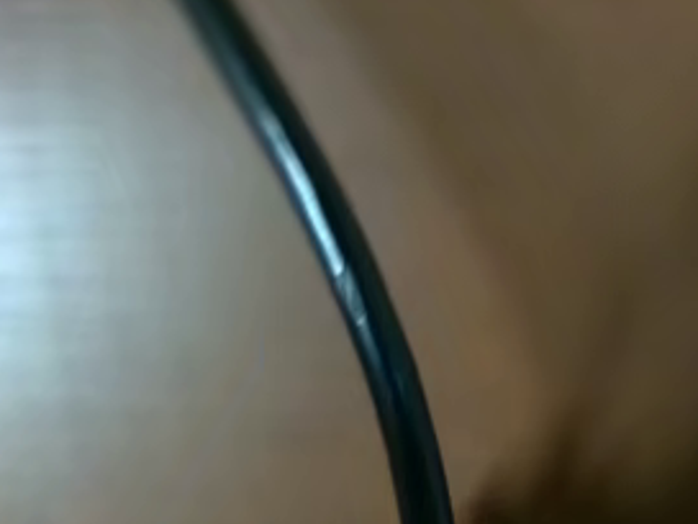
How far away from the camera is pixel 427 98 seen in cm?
10.8

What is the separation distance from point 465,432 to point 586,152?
4.0cm

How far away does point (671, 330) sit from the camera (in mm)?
108

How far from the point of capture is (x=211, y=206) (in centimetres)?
11.0

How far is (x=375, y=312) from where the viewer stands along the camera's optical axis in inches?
3.86

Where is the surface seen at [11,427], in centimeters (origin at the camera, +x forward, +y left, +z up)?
(11.3, 4.4, -2.2)

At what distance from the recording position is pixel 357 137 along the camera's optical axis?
4.29 inches

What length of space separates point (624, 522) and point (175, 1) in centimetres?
9.0

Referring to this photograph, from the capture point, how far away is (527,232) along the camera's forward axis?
0.109 metres

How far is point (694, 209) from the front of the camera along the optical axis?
0.107 m

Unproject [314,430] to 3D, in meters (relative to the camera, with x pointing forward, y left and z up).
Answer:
(0.111, 0.004, -0.023)

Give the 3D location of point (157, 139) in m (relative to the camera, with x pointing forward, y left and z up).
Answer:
(0.110, 0.024, 0.015)

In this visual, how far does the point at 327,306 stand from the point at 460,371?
2.0 centimetres

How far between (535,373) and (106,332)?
5.7 cm

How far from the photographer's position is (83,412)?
112 mm

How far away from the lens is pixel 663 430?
10.9 cm

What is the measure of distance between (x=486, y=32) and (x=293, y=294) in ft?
0.136
